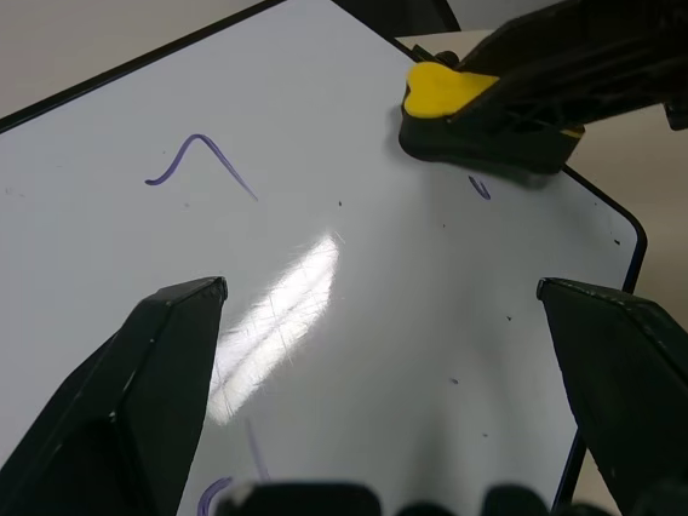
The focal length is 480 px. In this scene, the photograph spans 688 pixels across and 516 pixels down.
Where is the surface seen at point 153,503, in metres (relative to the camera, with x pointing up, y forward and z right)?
(-0.034, 0.066, -0.027)

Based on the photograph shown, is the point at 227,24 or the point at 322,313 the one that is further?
the point at 227,24

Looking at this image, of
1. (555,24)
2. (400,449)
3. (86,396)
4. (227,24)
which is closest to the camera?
(86,396)

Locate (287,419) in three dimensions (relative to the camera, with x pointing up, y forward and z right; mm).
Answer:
(-44, 128, -15)

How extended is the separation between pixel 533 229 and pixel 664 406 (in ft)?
0.477

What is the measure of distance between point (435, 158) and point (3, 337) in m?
0.163

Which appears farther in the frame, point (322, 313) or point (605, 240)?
point (605, 240)

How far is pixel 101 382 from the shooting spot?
63 millimetres

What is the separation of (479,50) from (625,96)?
57mm

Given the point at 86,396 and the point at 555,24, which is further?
the point at 555,24

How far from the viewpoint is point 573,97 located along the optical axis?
14.9 cm

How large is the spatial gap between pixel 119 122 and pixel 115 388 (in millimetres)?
132

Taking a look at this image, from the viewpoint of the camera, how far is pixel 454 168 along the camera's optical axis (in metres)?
0.209

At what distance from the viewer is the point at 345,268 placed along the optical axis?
0.162 metres

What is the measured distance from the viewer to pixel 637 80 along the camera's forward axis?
0.458ft

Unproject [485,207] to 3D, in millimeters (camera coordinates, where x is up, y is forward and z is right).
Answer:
(21, 201, 60)

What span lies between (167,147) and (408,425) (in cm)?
12.2

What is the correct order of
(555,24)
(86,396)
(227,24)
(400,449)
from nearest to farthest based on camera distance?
(86,396)
(400,449)
(555,24)
(227,24)

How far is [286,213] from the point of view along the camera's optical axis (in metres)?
0.167

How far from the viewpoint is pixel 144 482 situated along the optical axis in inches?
2.54

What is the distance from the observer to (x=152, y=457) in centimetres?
6.6

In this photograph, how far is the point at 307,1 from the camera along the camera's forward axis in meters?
0.247
